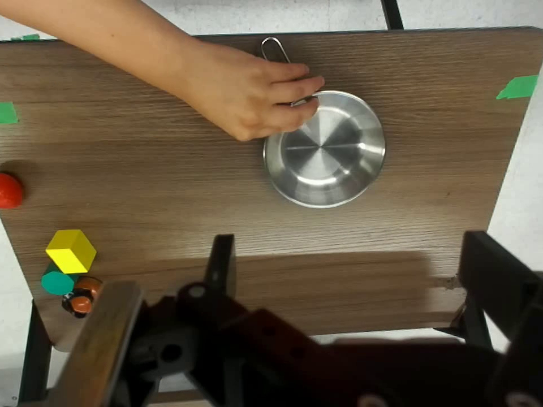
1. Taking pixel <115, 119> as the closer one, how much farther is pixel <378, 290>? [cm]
~14.3 centimetres
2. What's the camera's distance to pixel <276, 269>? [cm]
~56.3 centimetres
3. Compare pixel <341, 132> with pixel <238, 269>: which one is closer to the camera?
Pixel <341, 132>
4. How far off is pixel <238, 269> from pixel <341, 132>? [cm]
~22.8 centimetres
